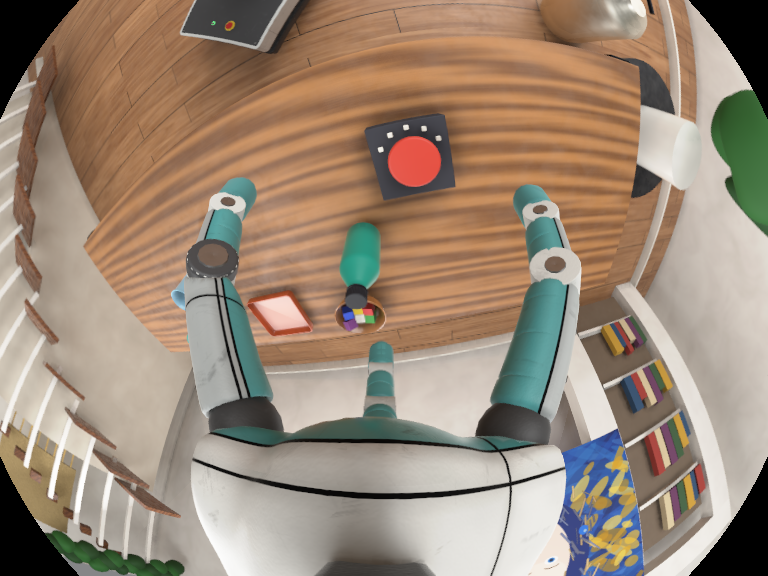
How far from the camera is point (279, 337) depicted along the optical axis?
711 millimetres

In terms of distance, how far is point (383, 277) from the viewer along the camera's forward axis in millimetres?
557

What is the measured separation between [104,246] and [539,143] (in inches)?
47.75

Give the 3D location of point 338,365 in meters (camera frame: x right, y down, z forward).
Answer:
(-0.442, 0.753, 2.351)

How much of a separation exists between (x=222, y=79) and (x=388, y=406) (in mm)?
1563

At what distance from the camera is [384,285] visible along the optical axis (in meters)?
0.573

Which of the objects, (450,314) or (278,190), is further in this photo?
(450,314)

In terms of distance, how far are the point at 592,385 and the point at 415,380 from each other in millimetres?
1521

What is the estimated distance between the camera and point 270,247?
499mm

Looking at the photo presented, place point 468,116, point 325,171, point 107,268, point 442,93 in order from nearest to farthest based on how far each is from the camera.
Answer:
point 442,93, point 468,116, point 325,171, point 107,268

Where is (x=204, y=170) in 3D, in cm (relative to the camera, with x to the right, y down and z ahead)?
(-35.2, -23.0, 37.0)

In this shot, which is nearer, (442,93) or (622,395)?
(442,93)

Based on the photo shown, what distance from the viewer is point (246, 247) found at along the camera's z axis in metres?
0.497

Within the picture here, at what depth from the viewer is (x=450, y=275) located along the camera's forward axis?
1.816 feet

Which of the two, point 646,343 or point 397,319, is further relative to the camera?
point 646,343

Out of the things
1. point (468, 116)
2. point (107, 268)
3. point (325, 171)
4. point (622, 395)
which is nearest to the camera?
point (468, 116)

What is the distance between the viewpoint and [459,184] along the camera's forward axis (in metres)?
0.413

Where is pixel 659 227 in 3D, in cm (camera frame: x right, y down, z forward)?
(236.5, -51.9, 118.3)

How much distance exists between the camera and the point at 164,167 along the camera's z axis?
0.347 metres

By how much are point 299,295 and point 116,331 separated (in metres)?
2.371

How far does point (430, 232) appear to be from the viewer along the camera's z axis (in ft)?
1.578

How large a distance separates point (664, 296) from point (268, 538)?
343.0 cm

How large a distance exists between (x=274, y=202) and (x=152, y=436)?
274.1 centimetres
